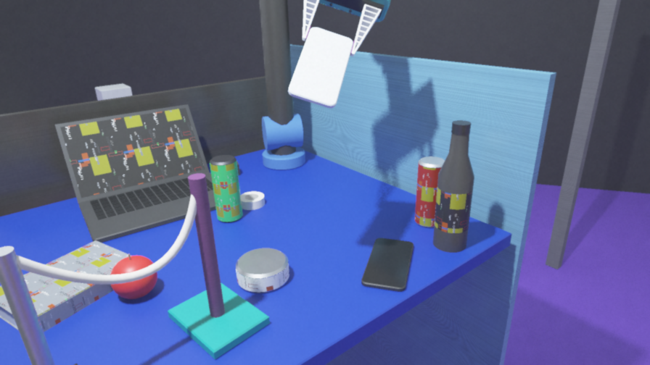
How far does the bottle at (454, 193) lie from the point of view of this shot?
about 0.731 meters
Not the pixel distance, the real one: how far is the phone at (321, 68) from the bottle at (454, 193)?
about 0.307 meters
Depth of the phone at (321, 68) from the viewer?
about 0.624 meters
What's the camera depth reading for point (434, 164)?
about 0.808 meters
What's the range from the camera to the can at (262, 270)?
about 0.679 meters
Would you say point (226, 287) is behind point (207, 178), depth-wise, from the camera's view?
no
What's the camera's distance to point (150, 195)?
about 1.007 meters
